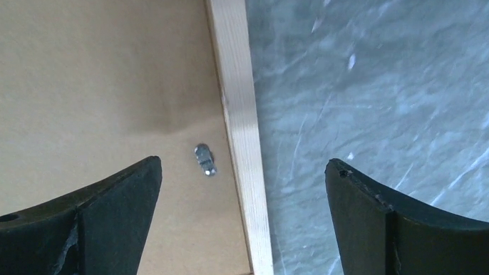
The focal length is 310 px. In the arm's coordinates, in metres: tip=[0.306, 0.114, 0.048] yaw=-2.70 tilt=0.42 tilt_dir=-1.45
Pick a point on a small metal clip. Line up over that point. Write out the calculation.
Small metal clip: pixel (204, 155)
Where the gripper would land: (239, 142)
Error right in the picture ≈ -0.020 m
Error up in the picture ≈ -0.012 m
Picture right, in the arm's axes = (cos(yaw), sin(yaw)) = (cos(-2.70), sin(-2.70)) = (-0.904, -0.427)
Picture up, in the arm's axes = (-sin(yaw), cos(yaw)) = (0.427, -0.904)
Move = error right × picture right + error up × picture up = -0.020 × (-0.904, -0.427) + (-0.012) × (0.427, -0.904) = (0.013, 0.019) m
Target = tip + move = (0.306, 0.114) + (0.013, 0.019) = (0.319, 0.133) m
Distance to move = √(0.013² + 0.019²) = 0.023 m
Lined up to begin with (within 0.02 m)? 0.023 ≥ 0.02, so no
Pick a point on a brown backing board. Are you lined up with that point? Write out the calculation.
Brown backing board: pixel (84, 91)
Where the gripper would land: (239, 142)
Error right in the picture ≈ -0.075 m
Error up in the picture ≈ 0.031 m
Picture right, in the arm's axes = (cos(yaw), sin(yaw)) = (cos(-2.70), sin(-2.70)) = (-0.904, -0.427)
Picture up, in the arm's axes = (-sin(yaw), cos(yaw)) = (0.427, -0.904)
Move = error right × picture right + error up × picture up = -0.075 × (-0.904, -0.427) + 0.031 × (0.427, -0.904) = (0.081, 0.004) m
Target = tip + move = (0.306, 0.114) + (0.081, 0.004) = (0.387, 0.118) m
Distance to move = √(0.081² + 0.004²) = 0.081 m
Lined up (within 0.02 m)? 0.081 ≥ 0.02, so no
